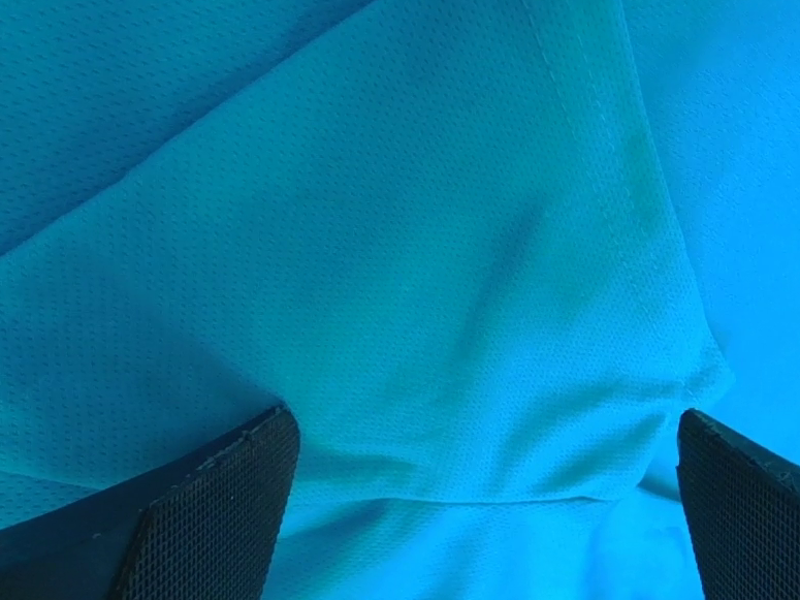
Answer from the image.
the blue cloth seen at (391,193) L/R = left
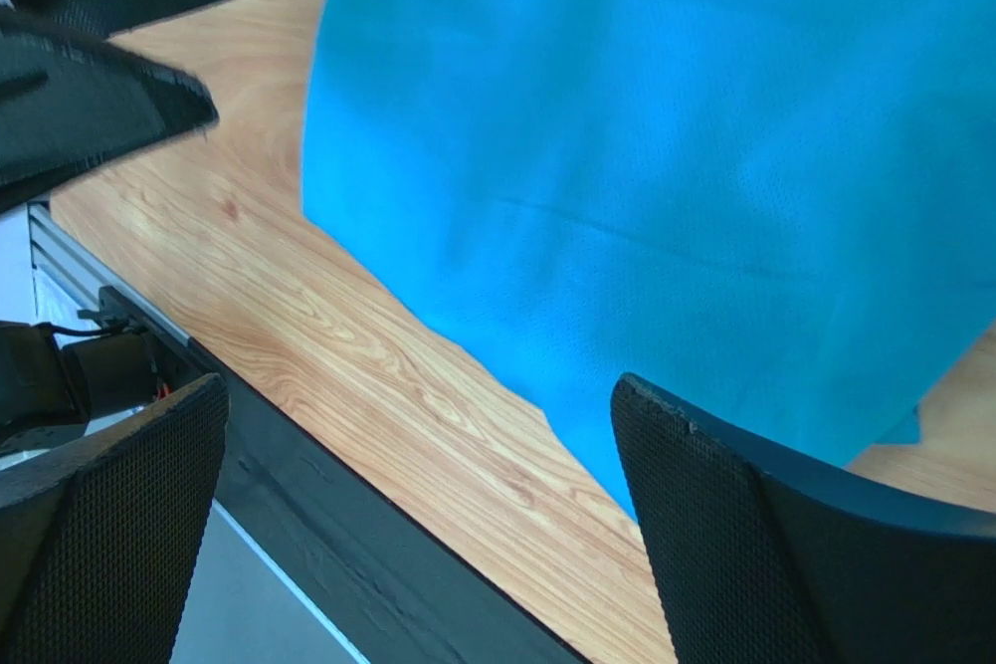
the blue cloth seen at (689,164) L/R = right
